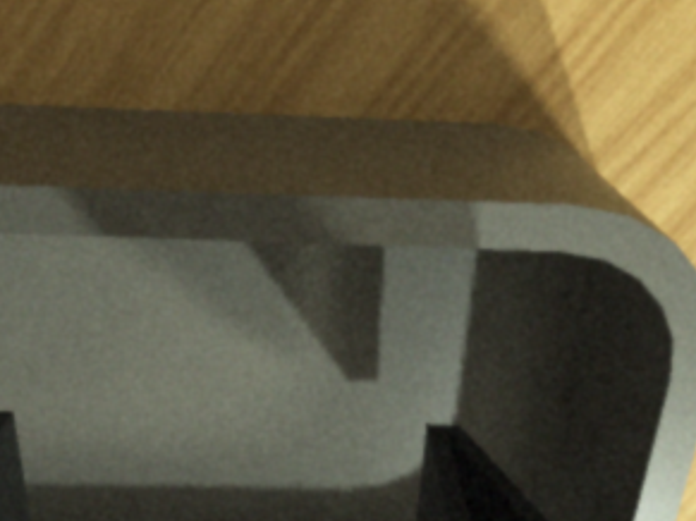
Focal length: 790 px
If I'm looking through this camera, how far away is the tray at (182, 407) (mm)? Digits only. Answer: 98
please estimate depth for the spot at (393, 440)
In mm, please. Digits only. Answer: 101
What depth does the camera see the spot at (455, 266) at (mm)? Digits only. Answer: 92
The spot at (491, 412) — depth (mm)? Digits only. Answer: 100
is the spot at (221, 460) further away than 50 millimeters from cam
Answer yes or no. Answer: Yes
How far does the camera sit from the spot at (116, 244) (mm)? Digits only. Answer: 88
